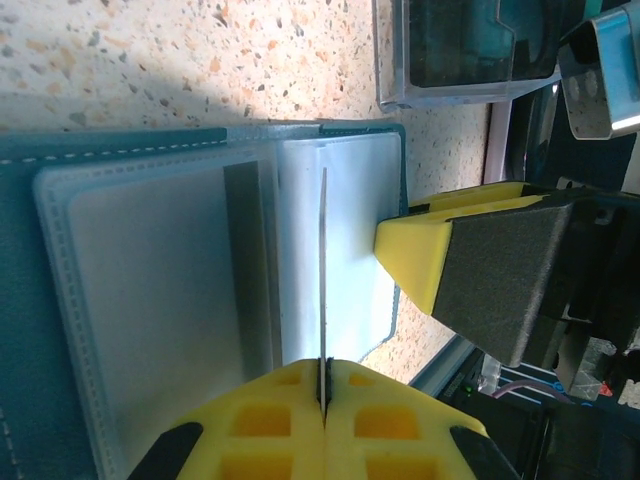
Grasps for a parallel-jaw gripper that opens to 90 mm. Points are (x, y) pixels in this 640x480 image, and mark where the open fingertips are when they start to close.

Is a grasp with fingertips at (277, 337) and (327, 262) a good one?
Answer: No

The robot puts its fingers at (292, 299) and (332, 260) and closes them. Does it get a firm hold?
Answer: No

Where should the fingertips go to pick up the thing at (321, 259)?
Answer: [[268, 257], [341, 301]]

